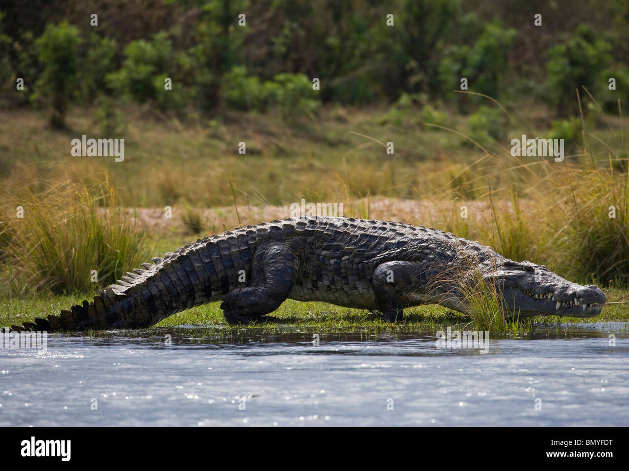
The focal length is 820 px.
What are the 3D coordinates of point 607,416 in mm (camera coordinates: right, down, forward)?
(1236, 766, 3471)

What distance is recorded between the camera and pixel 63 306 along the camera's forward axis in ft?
21.8

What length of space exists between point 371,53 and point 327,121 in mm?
5063

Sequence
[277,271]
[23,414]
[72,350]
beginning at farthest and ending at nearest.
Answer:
[277,271], [72,350], [23,414]

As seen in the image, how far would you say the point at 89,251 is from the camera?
715cm

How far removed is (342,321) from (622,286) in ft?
8.79

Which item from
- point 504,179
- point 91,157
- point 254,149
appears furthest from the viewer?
point 254,149

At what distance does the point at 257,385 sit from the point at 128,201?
519 centimetres

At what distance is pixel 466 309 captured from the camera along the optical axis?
5778 mm

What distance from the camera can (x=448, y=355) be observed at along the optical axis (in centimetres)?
470

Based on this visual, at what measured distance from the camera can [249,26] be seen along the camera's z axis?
23.3 meters

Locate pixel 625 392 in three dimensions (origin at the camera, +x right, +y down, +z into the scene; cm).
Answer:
(146, 74, 386)

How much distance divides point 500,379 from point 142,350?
83.1 inches

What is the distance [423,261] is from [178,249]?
5.92 feet

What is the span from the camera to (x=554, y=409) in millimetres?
3589

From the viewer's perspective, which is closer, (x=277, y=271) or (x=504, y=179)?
(x=277, y=271)

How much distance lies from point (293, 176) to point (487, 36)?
32.6 ft

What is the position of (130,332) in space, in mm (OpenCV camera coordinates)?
(-1250, 662, 5589)

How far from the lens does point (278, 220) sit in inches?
252

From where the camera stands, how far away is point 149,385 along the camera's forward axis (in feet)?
13.2

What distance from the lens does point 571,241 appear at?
7357mm

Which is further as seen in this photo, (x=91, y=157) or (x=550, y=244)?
(x=91, y=157)
